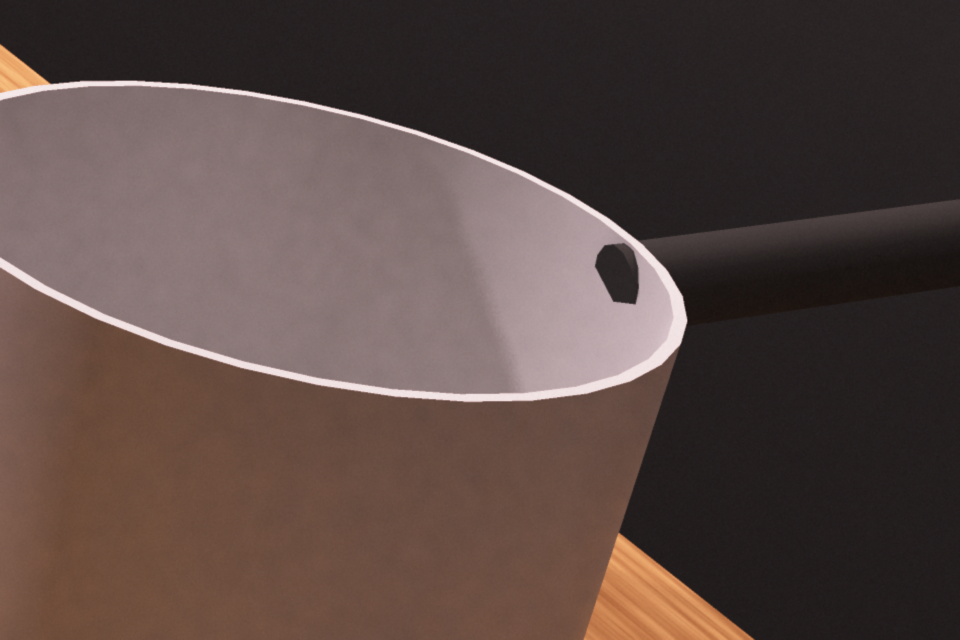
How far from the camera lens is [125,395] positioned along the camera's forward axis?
46.7 centimetres

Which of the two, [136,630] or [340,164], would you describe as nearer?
[136,630]

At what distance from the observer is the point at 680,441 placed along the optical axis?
3.604 feet

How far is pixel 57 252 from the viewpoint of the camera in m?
0.601

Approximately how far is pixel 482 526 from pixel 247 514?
0.157 feet

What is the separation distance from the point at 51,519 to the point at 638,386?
121 mm

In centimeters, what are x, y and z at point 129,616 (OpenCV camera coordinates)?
(-6.9, 5.8, 48.3)

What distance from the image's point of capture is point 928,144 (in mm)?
979

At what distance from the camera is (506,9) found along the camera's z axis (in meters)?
1.177

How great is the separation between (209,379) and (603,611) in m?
0.182

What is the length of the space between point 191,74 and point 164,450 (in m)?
0.948

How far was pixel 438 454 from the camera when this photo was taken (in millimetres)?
474

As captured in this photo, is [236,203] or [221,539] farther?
[236,203]

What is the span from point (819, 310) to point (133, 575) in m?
0.590

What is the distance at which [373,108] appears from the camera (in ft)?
4.147

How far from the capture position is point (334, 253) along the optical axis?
2.057ft

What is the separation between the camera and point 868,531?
101.4cm

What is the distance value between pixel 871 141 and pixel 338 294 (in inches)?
16.73

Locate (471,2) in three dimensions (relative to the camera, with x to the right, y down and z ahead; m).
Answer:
(-0.004, -0.154, 1.198)

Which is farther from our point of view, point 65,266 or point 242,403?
point 65,266

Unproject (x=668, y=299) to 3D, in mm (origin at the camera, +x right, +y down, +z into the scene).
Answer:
(42, -5, 551)
